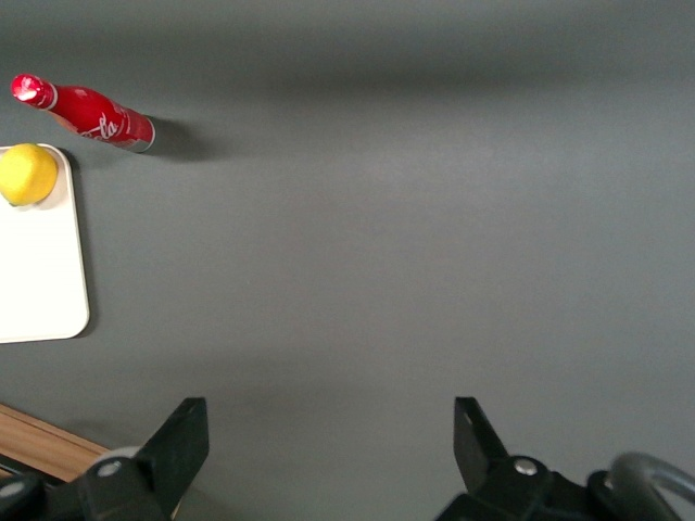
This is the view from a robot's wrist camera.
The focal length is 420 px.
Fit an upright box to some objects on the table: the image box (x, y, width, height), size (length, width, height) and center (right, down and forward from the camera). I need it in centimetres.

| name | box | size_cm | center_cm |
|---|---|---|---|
| red bottle | [11, 74, 144, 79] | [5.4, 4.5, 17.8] | [-28.2, -16.0, 48.2] |

